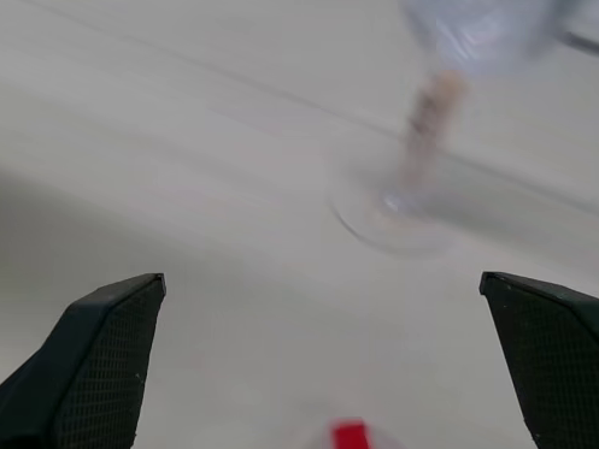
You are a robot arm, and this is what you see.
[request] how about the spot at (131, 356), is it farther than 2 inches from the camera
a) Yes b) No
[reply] a
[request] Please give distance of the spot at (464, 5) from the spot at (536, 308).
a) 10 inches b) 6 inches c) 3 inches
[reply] b
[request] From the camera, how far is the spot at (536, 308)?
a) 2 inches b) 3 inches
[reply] b
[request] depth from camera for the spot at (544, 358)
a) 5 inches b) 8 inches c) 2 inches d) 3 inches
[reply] d
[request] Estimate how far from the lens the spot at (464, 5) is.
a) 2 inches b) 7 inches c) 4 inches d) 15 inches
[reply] b
